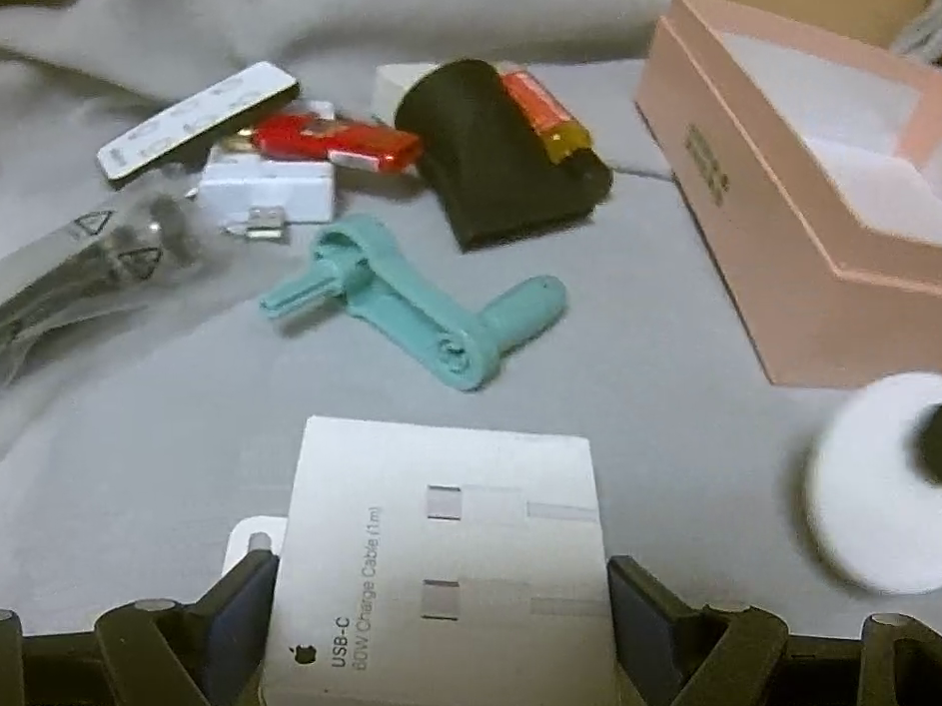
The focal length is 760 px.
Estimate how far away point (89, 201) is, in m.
0.263
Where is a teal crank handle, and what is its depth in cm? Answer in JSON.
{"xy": [427, 308], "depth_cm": 21.7}
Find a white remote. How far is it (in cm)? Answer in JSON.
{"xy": [197, 118], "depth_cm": 27.9}
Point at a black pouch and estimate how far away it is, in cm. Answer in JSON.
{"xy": [501, 153], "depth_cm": 26.9}
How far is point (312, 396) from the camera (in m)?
0.213
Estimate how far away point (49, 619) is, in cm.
15.3
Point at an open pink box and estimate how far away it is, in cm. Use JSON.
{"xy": [886, 203], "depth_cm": 35.0}
